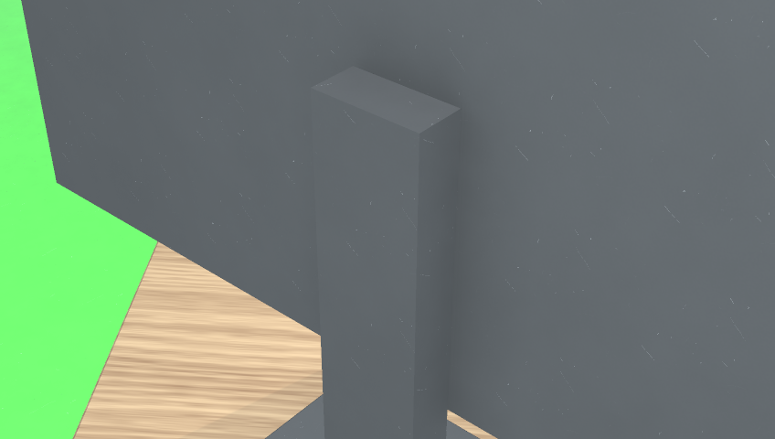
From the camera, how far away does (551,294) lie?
1.441ft

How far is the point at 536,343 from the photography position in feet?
1.499

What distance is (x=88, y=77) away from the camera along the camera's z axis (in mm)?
599

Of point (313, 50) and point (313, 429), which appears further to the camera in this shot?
point (313, 429)

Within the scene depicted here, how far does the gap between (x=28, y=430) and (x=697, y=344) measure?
129.9 centimetres

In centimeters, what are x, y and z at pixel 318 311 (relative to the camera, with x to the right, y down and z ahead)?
(-3.4, 4.5, 55.1)

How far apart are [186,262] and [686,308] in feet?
1.596

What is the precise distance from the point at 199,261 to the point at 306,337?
158mm

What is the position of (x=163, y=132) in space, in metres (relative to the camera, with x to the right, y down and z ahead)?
(-0.115, -0.045, 0.573)

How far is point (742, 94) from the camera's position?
0.346 m

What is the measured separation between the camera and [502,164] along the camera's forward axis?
0.426 metres

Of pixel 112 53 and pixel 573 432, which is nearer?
pixel 573 432

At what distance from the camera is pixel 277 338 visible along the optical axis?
744 mm

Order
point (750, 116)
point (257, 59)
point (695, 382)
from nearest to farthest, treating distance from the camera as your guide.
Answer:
point (750, 116)
point (695, 382)
point (257, 59)

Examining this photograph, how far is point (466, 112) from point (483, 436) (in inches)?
11.76

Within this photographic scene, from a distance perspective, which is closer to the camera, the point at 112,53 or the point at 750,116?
the point at 750,116

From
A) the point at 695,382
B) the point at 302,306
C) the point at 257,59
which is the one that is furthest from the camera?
the point at 302,306

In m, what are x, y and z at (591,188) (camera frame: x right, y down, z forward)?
(0.073, -0.011, 0.402)

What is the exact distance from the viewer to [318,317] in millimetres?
554

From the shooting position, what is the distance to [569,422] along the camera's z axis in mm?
465

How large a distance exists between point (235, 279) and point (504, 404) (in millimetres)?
173

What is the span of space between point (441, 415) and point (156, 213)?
20.4 cm

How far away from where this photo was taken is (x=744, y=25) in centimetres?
33.6
